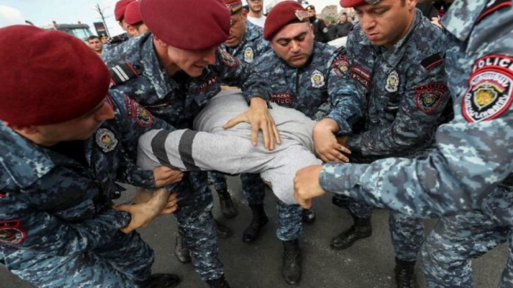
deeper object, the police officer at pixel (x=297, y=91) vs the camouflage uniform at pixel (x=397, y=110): police officer
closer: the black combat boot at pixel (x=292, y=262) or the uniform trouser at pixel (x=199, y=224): uniform trouser
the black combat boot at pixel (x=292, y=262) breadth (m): 0.10
